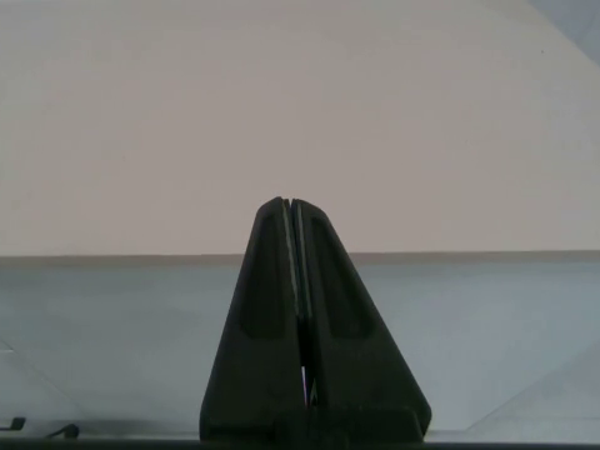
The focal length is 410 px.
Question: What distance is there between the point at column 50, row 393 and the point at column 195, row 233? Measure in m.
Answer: Around 0.529 m

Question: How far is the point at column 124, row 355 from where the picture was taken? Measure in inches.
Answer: Around 21.5 in

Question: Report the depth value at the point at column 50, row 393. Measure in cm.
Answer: Around 66.7 cm

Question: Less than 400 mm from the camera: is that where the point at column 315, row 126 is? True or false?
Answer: False

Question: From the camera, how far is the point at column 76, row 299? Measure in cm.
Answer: Around 40.7 cm

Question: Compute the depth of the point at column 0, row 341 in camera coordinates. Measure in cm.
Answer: Around 49.3 cm

